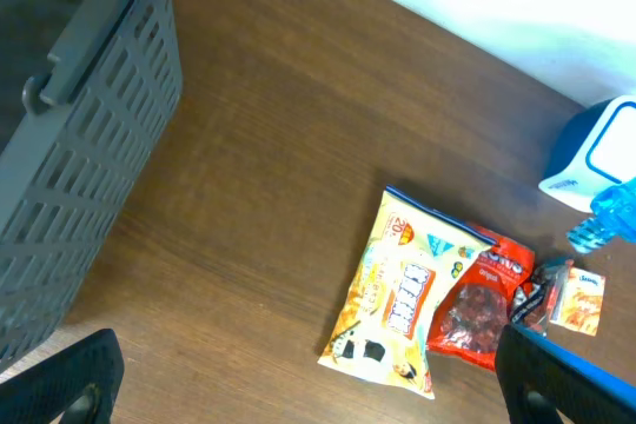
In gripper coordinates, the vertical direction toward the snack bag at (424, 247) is down.
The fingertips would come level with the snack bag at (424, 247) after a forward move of 301 mm.
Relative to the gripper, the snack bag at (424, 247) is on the right.
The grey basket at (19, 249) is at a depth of 235 mm.
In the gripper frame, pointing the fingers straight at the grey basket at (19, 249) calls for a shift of 182 mm left and 51 mm down.
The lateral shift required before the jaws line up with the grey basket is 182 mm left.
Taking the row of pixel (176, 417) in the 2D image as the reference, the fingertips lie above it.
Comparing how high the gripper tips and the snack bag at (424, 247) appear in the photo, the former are lower.
